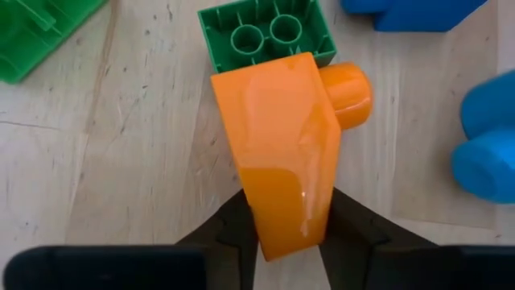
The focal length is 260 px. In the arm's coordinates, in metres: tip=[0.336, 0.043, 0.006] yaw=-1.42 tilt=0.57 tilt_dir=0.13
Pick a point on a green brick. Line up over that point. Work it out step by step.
Green brick: at (266, 32)
Spot straight below the gripper: (284, 190)
Gap right in the picture ≈ -0.008 m
Gap up in the picture ≈ 0.063 m
Picture right, in the arm's axes = (cos(yaw), sin(yaw)) = (cos(-1.42), sin(-1.42)) = (0.150, -0.989)
Picture up, in the arm's axes = (-sin(yaw), cos(yaw)) = (0.989, 0.150)
Move = gap right × picture right + gap up × picture up = -0.008 × (0.150, -0.989) + 0.063 × (0.989, 0.150) = (0.061, 0.017) m
Goal = tip + move = (0.336, 0.043) + (0.061, 0.017) = (0.397, 0.060) m
Length of the move = √(0.061² + 0.017²) = 0.063 m
Lined up to begin with (within 0.02 m)? 0.063 ≥ 0.02, so no
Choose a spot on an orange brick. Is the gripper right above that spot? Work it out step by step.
Orange brick: at (286, 153)
Spot straight below the gripper: (284, 190)
Gap right in the picture ≈ -0.003 m
Gap up in the picture ≈ 0.009 m
Picture right, in the arm's axes = (cos(yaw), sin(yaw)) = (cos(-1.42), sin(-1.42)) = (0.150, -0.989)
Picture up, in the arm's axes = (-sin(yaw), cos(yaw)) = (0.989, 0.150)
Move = gap right × picture right + gap up × picture up = -0.003 × (0.150, -0.989) + 0.009 × (0.989, 0.150) = (0.008, 0.004) m
Goal = tip + move = (0.336, 0.043) + (0.008, 0.004) = (0.344, 0.047) m
Length of the move = √(0.008² + 0.004²) = 0.009 m
Lined up (within 0.02 m)? 0.009 < 0.02, so yes
